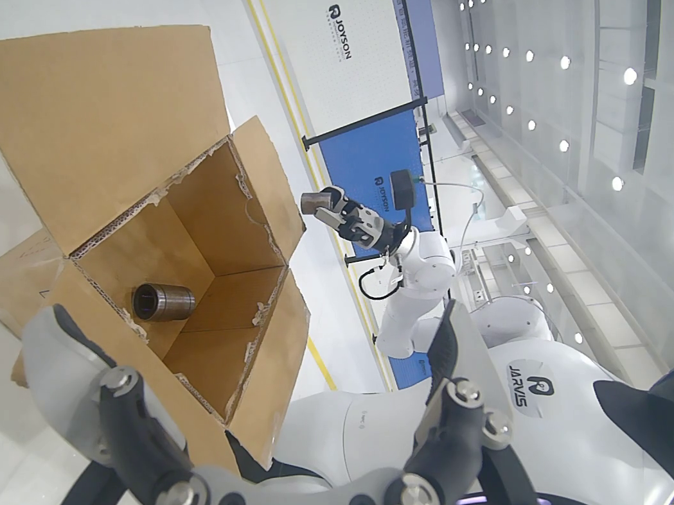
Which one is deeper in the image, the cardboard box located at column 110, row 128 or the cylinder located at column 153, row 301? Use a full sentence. As for the cylinder located at column 153, row 301 and the cardboard box located at column 110, row 128, the farther away is the cylinder.
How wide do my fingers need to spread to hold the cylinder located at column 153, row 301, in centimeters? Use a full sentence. In reality, the cylinder located at column 153, row 301 is 5 cm wide.
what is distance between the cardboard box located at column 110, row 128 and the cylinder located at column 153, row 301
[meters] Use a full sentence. In the real scene, the cardboard box located at column 110, row 128 and the cylinder located at column 153, row 301 are separated by 0.25 m, point to point.
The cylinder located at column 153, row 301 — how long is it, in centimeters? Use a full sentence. The longest visible dimension of the cylinder located at column 153, row 301 is 8 cm.
